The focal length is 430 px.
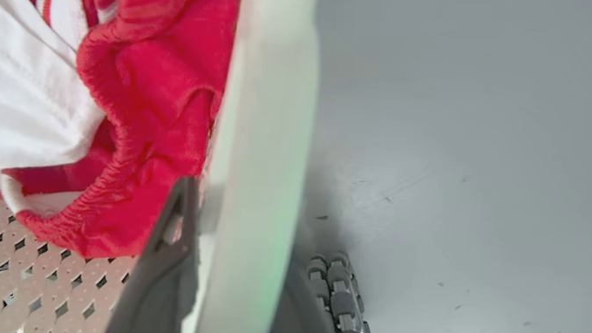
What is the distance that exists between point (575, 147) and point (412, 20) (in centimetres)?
19.9

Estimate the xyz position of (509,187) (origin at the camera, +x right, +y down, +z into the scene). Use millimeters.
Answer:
(203, 20, 464)

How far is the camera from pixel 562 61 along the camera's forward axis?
0.43m

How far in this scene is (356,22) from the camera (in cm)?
41.9

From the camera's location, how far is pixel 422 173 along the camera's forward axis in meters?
0.47

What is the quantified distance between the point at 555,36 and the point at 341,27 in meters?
0.19

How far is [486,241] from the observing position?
478 millimetres

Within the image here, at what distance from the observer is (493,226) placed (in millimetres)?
473

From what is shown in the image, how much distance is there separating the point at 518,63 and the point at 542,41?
26 millimetres

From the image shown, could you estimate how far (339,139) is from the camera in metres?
0.46

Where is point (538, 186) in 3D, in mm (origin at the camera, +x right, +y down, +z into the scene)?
(229, 19, 463)

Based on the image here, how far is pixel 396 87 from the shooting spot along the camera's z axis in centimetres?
44.2

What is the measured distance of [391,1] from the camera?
0.41 m

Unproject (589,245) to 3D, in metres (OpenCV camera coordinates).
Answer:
(0.283, 0.077, 0.476)

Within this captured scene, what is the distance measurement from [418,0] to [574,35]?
0.459ft

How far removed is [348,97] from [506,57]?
14.2cm

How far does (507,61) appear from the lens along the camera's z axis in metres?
0.43
